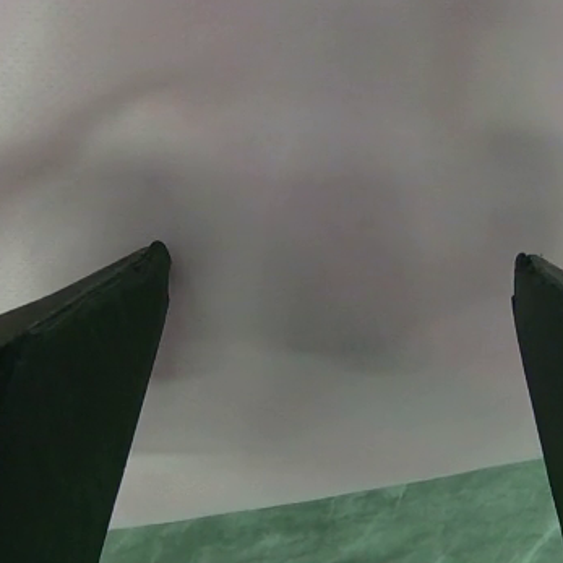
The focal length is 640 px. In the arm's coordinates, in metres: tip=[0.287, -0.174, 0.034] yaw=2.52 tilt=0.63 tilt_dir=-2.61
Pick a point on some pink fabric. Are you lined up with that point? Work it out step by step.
Pink fabric: pixel (357, 47)
Where the gripper would land if lowered vertically: (318, 228)
Offset right in the image ≈ 0.010 m
Offset up in the image ≈ 0.048 m
Image right, in the arm's axes = (cos(yaw), sin(yaw)) = (cos(2.52), sin(2.52)) = (-0.813, 0.582)
Image up, in the arm's axes = (-sin(yaw), cos(yaw)) = (-0.582, -0.813)
Move = offset right · image right + offset up · image up = 0.010 · (-0.813, 0.582) + 0.048 · (-0.582, -0.813) = (-0.036, -0.033) m
New position = tip + move = (0.287, -0.174) + (-0.036, -0.033) = (0.251, -0.207) m
Distance to move = √((-0.036)² + (-0.033)²) = 0.049 m
Lined up (within 0.02 m)? 0.049 ≥ 0.02, so no
